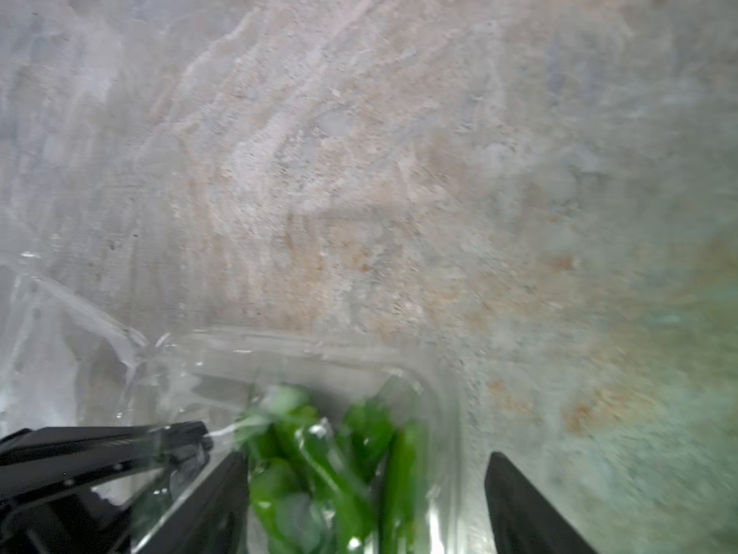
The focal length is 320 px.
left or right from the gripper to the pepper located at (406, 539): Right.
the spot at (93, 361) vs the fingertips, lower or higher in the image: Higher.
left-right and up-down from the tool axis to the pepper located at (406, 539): Go 12 mm to the right and 56 mm down.
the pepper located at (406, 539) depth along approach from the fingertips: 1 centimetre.
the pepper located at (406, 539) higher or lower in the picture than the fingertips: Lower.
